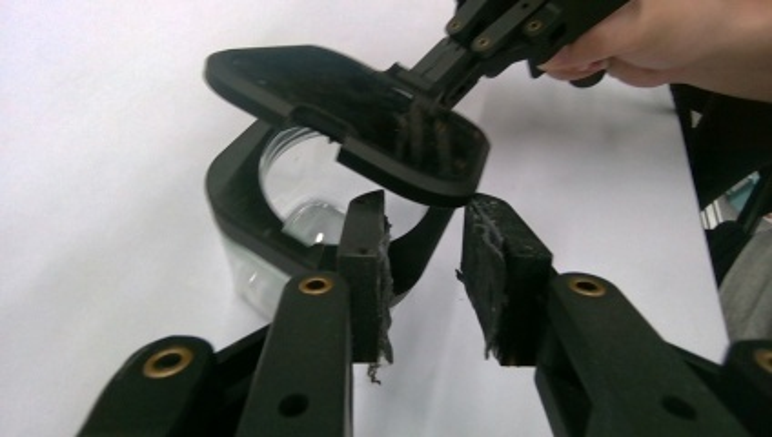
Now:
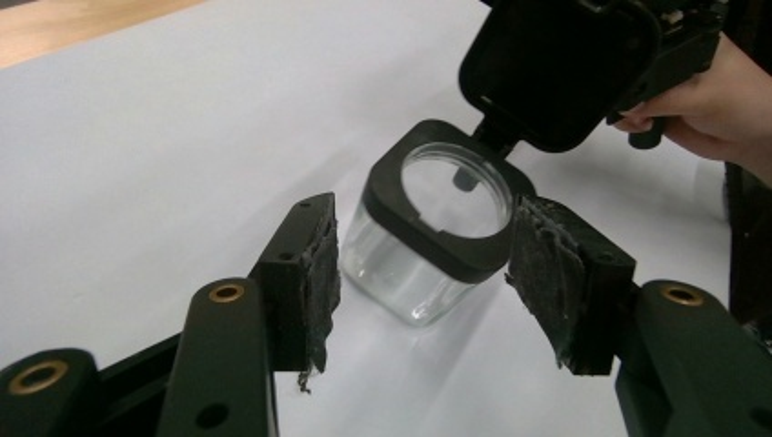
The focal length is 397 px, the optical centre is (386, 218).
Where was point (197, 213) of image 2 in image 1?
[29, 311]
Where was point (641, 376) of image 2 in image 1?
on the gripper
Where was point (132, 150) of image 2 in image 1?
out of view
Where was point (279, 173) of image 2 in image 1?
[141, 213]
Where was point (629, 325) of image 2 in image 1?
on the gripper
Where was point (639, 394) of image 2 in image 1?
on the gripper
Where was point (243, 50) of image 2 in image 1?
[45, 53]
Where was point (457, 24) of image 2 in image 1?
out of view
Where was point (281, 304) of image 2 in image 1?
on the gripper
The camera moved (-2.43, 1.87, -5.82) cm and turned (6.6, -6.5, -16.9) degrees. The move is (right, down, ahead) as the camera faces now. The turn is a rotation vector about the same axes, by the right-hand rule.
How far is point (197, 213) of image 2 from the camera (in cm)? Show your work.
Match in image 1: (29, 311)
Lens distortion: small
With the camera's turn undone = (29, 311) rotated by (-6.6, 6.5, 16.9) degrees = (81, 254)
Shift in x = 81 - 197 = -116 px
Pixels from centre = 81 - 386 = -305 px
Depth = (focal length × move right - pixels from centre × move ahead) / shift = (397 × (-2.43) - (-305) × (-5.82)) / (-116) = (-964.71 - 1775.1) / (-116) = -2739.81 / (-116) = 23.6 cm
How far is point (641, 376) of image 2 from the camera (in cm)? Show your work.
Match in image 1: it moves with the camera, so can't triangulate
Estimated depth ≈ 6.7 cm
